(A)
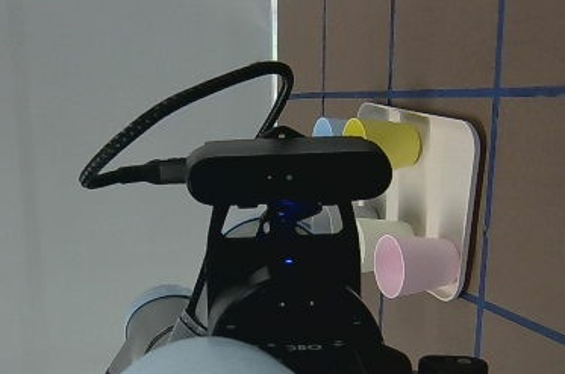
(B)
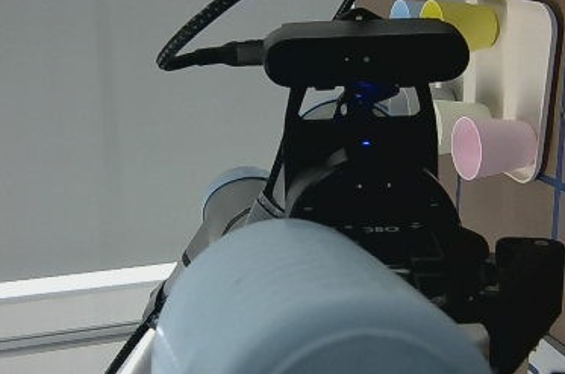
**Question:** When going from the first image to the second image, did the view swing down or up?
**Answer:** down

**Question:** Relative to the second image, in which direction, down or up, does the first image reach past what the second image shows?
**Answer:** up

